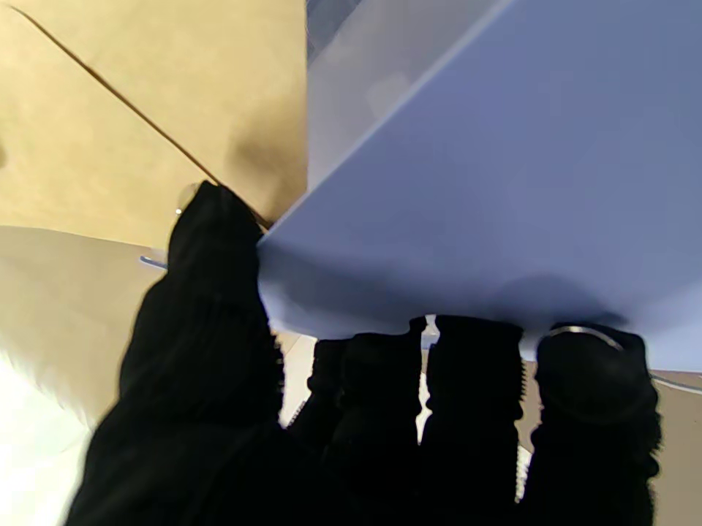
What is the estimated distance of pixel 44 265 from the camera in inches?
20.65

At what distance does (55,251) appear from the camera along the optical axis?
1.763ft

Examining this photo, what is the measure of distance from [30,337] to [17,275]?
0.096 metres

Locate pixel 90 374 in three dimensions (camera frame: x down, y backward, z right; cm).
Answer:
(12.3, -45.1, -28.6)

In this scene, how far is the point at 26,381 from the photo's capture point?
1.453ft

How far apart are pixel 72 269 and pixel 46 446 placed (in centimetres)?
21.5

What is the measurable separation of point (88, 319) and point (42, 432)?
0.417 ft

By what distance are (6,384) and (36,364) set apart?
0.031 metres

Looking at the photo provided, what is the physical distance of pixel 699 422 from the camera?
0.254 metres

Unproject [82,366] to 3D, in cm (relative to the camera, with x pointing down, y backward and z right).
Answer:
(11.5, -45.5, -29.7)

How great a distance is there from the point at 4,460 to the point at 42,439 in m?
0.035

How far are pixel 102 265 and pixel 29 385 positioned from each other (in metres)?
0.158

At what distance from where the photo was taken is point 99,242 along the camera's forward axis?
1.802 feet

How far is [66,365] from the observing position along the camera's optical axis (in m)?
0.454

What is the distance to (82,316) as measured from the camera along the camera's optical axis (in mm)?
488

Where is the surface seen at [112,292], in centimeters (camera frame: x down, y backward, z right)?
(3.7, -50.7, -29.4)

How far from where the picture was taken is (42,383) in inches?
17.42

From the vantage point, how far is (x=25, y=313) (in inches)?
19.20
